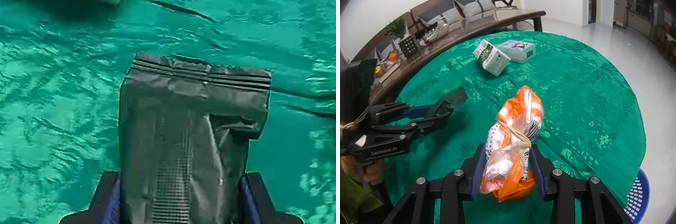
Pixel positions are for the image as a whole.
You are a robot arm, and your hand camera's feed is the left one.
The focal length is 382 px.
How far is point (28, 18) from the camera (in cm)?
21.4
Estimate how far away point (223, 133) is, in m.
0.12
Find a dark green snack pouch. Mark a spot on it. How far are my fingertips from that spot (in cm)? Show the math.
Where the fingertips would meet: at (179, 179), depth ≈ 13.1 cm
Dark green snack pouch: at (190, 154), depth ≈ 11.2 cm
Forward = object depth − fingertip depth = 11.2 − 13.1 = -1.9 cm
Right of the fingertips ≈ 0.3 cm
Down from the fingertips ≈ -1.3 cm
Total distance = √(forward² + right² + down²) = √((-1.9)² + 0.3² + (-1.3)²) = 2.3 cm
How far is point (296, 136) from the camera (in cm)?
18.7
